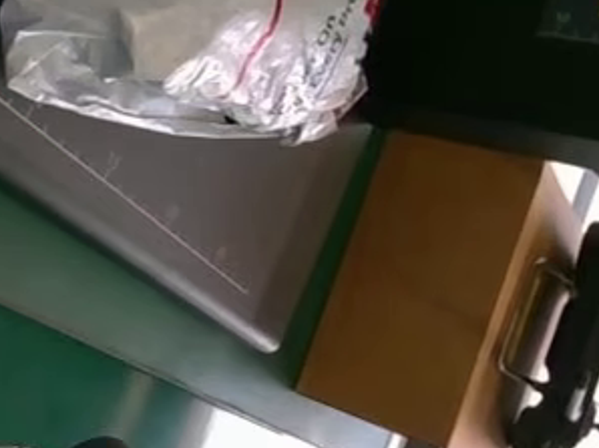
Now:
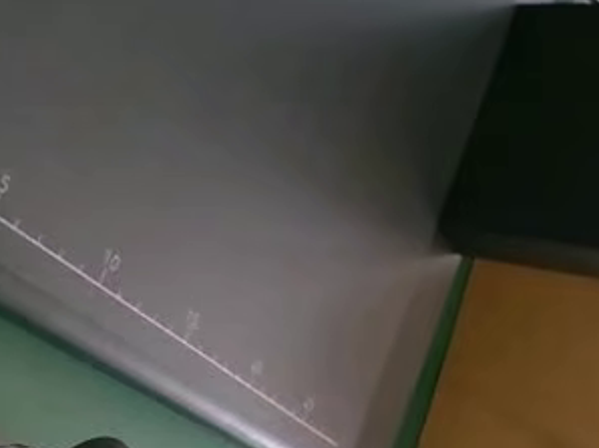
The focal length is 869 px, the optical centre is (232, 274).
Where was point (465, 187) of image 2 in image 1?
[377, 59]
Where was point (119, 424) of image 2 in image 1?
[43, 259]
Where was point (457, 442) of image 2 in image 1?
[360, 303]
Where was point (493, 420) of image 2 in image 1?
[394, 283]
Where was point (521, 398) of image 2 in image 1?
[420, 264]
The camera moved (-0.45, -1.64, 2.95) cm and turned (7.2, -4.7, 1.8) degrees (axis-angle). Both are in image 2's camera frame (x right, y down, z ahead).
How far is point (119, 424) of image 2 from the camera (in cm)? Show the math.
Match in image 1: (43, 259)
Lens distortion: small
With the camera's turn undone = (43, 259) rotated by (-7.2, 4.7, -1.8) degrees = (117, 373)
Disparity in y = 373 - 424 = -51 px
Pixels from centre = 373 - 274 = 99 px
Depth = (focal length * move down - pixels from centre * move ahead) / disparity = (869 * (-1.64) - 99 * 2.95) / (-51) = (-1425.16 - 292.05) / (-51) = -1717.21 / (-51) = 33.7 cm
